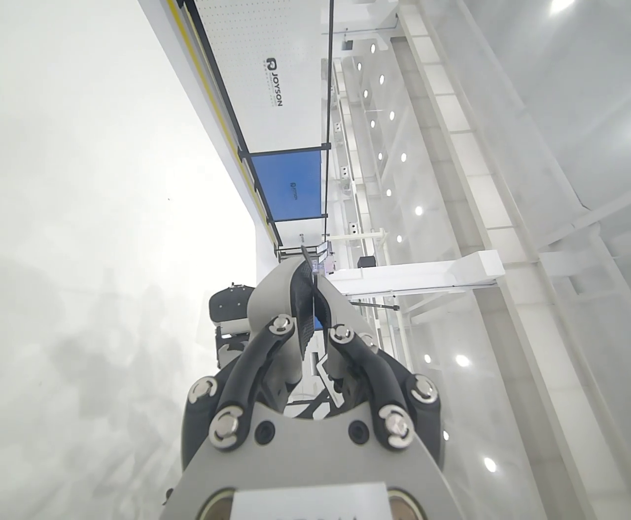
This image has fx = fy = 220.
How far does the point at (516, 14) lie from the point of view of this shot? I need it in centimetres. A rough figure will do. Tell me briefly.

From the lens, the point at (516, 14) is about 276 centimetres away.

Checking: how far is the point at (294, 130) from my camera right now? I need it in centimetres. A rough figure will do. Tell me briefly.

The point at (294, 130) is at a depth of 175 centimetres.

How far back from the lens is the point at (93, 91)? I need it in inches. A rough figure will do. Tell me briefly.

Measured from the camera, the point at (93, 91) is 8 inches away.

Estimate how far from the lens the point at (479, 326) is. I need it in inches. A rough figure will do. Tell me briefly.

The point at (479, 326) sits 124 inches from the camera.

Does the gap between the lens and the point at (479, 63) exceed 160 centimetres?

Yes

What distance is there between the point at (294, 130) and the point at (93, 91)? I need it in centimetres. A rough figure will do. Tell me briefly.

The 3D distance between the point at (294, 130) and the point at (93, 91) comes to 181 centimetres.

